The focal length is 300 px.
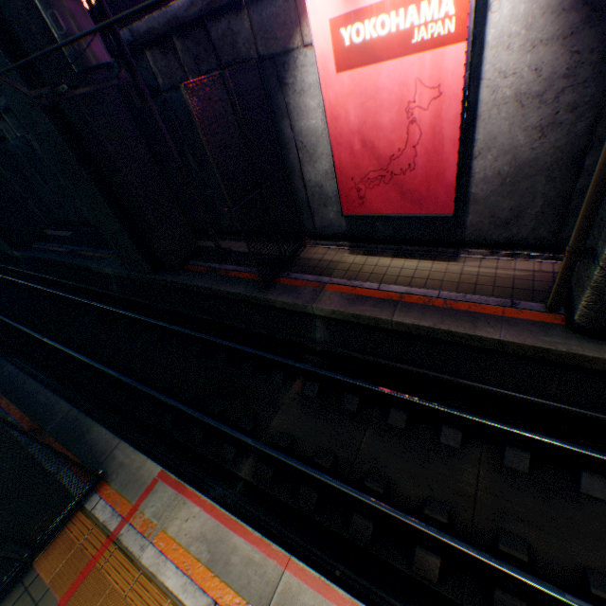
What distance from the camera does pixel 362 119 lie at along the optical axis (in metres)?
6.20

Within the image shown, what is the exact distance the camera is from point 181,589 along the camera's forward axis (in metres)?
3.97

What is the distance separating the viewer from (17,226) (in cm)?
1722

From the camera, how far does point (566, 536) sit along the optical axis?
4355 millimetres

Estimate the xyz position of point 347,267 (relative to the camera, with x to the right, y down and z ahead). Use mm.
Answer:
(1255, -991, 8453)

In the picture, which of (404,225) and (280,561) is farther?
(404,225)

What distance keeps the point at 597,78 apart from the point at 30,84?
1177cm

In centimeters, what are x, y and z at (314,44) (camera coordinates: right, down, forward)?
(22, -488, 573)

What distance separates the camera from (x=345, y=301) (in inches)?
293

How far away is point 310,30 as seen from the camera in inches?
242

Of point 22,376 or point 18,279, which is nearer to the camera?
point 22,376

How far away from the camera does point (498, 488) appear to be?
4961 millimetres

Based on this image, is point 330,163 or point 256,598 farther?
point 330,163

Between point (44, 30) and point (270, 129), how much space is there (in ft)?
17.8

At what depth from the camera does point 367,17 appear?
512 centimetres

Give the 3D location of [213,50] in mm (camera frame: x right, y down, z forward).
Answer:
(-2164, -6103, 7328)

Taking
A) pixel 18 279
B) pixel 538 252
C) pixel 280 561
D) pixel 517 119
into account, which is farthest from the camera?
pixel 18 279

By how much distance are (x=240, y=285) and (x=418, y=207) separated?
207 inches

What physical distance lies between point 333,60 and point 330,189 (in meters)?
3.01

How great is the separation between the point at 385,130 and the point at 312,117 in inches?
82.9

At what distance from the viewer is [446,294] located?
22.3 ft

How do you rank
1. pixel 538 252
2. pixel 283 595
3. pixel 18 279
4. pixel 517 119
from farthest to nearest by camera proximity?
pixel 18 279
pixel 538 252
pixel 517 119
pixel 283 595

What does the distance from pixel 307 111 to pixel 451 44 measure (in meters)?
3.34
